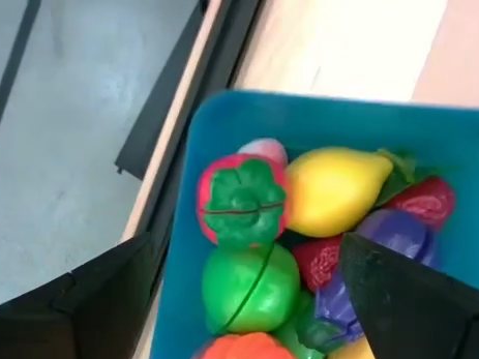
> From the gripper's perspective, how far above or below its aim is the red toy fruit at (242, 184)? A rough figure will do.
Up: 10 mm
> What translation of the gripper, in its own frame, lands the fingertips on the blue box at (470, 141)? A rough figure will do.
Right: 85 mm, then up: 30 mm, then forward: 28 mm
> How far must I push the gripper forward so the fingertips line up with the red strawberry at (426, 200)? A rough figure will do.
~35 mm
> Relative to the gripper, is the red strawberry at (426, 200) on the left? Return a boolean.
False
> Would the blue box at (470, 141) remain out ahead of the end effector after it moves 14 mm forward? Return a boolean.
True
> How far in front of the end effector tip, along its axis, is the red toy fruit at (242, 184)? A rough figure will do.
~34 mm
